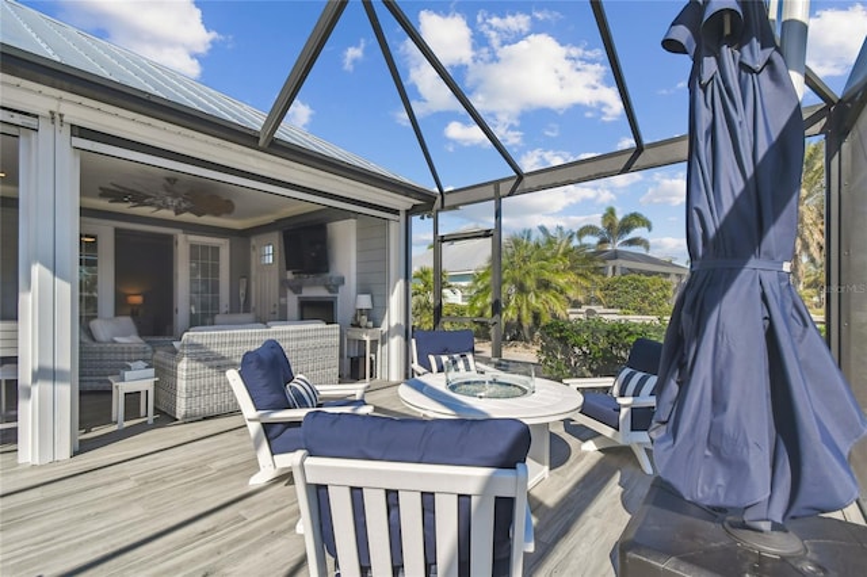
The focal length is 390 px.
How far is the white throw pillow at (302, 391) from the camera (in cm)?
296.9
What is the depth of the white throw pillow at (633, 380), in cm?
332.8
